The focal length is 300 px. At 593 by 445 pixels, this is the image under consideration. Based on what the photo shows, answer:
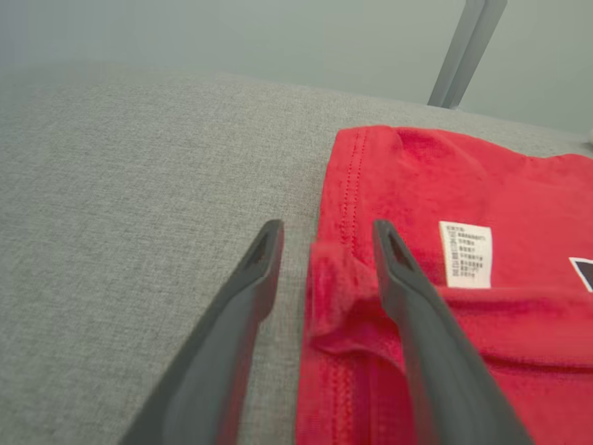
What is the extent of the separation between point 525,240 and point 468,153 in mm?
63

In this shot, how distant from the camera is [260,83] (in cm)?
28.5

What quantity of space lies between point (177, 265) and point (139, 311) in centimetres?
2.4

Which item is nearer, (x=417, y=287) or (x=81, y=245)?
(x=417, y=287)

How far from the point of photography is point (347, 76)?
565 mm

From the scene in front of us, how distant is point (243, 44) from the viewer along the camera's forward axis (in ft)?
1.788

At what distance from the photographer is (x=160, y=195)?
16.7 cm

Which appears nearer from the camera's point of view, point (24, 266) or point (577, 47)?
point (24, 266)

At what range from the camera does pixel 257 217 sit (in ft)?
0.526

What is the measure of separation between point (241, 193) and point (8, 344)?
11.3cm

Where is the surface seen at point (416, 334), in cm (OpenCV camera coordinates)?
(2.8, 2.6, 6.8)

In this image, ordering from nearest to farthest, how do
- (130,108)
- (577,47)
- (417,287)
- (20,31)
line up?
(417,287) < (130,108) < (577,47) < (20,31)

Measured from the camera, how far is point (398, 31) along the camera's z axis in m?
0.498

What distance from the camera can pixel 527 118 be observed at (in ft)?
1.910

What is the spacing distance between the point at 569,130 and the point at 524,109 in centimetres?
12.3

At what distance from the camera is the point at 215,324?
0.227 ft

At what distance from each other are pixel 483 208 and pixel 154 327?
179mm

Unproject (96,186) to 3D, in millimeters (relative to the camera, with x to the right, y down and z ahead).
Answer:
(-109, -20, 168)

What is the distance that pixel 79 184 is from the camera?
6.66 inches

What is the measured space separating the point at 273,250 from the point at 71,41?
2.413 ft

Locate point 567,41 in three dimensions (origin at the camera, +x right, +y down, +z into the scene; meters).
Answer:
(0.486, -0.325, 0.473)

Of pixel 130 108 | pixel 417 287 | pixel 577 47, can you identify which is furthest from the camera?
pixel 577 47

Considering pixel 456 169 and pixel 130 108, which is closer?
pixel 456 169
